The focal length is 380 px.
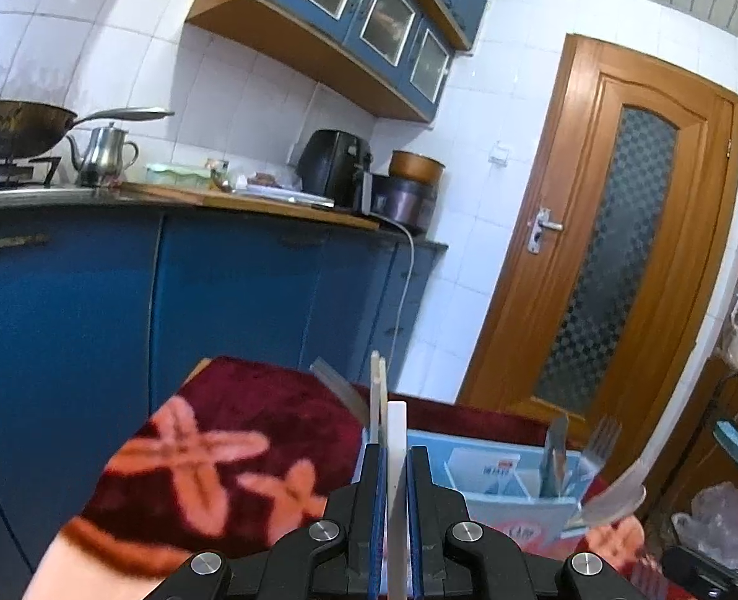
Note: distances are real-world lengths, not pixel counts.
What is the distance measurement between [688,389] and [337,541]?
1608 mm

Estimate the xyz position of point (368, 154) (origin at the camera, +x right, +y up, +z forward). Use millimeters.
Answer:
(-10, 510, 1273)

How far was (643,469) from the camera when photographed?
0.685ft

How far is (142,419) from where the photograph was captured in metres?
0.633

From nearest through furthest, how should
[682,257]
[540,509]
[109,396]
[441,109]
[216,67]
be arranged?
[540,509] → [109,396] → [216,67] → [682,257] → [441,109]

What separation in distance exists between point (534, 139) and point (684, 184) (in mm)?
650

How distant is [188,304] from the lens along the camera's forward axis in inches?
26.40

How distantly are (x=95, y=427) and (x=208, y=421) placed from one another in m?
0.393

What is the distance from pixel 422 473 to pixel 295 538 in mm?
42

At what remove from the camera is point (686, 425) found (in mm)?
972

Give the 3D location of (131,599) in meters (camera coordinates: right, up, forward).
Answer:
(-0.155, -0.174, 0.146)

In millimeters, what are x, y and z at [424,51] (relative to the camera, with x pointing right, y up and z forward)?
(198, 1029, 1318)

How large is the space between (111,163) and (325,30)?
2.204 feet

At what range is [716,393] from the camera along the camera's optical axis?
45.9 centimetres

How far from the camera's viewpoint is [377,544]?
0.241 ft

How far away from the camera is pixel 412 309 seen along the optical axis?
1.608 meters

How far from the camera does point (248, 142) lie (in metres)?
1.215

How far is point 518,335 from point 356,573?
4.816 ft

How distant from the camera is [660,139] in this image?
1.094m

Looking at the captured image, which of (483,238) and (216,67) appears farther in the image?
(483,238)

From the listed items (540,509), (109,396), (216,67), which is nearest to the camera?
(540,509)

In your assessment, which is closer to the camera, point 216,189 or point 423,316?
point 216,189

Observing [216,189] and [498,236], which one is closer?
[216,189]
